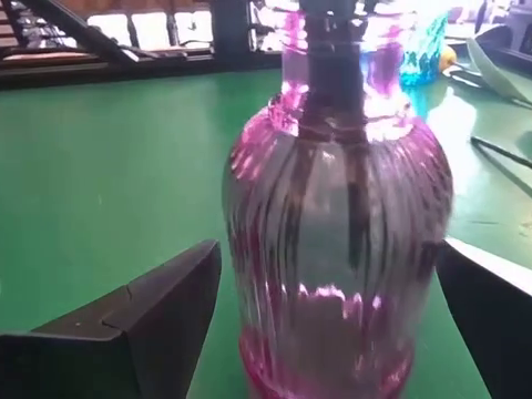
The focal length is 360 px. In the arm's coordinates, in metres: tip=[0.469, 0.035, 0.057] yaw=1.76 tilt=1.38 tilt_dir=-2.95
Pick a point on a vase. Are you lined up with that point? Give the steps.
Vase: pixel (333, 222)
Where the gripper would land if lowered vertically: (338, 258)
Offset right in the image ≈ -0.004 m
Offset up in the image ≈ -0.015 m (measured parallel to the ground, though from here the point appears above the landing spot)
Image right, in the arm's axes = (cos(yaw), sin(yaw)) = (cos(1.76), sin(1.76)) = (-0.188, 0.982)
Image up, in the arm's axes = (-sin(yaw), cos(yaw)) = (-0.982, -0.188)
Move = offset right × image right + offset up × image up = -0.004 × (-0.188, 0.982) + (-0.015) × (-0.982, -0.188) = (0.015, -0.001) m
Goal = tip + move = (0.469, 0.035) + (0.015, -0.001) = (0.484, 0.034) m
Length of the move = √(0.015² + (-0.001)²) = 0.015 m
Lined up (within 0.02 m)? 0.015 < 0.02, so yes
